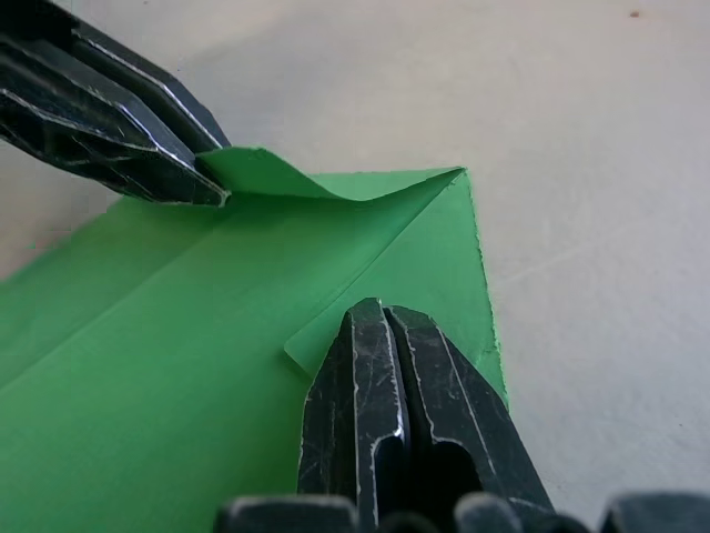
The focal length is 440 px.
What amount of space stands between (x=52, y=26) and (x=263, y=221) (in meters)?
0.07

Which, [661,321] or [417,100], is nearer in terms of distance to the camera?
[661,321]

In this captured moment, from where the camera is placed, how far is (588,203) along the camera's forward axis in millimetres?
113

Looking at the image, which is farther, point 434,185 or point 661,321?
point 434,185

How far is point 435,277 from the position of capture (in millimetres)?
108

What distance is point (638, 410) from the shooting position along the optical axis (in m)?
0.09

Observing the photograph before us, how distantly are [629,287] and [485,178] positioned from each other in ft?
0.15

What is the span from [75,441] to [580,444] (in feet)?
0.36

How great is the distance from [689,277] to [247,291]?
0.11m

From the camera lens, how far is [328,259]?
11.4 centimetres

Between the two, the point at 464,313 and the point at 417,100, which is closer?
the point at 464,313

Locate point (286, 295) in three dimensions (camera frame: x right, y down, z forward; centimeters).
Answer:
(-1.8, 0.8, 11.1)

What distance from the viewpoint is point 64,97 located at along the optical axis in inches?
4.11

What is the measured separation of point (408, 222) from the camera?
11.5 cm

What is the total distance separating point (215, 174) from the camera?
11.4 cm

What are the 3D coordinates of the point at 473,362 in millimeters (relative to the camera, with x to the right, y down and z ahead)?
(28, 23, 102)

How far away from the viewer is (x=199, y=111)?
115mm

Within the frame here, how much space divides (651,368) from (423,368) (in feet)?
0.18

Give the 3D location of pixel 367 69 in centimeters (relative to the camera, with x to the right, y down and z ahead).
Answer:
(0.4, -6.9, 15.5)

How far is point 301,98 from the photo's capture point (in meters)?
0.15
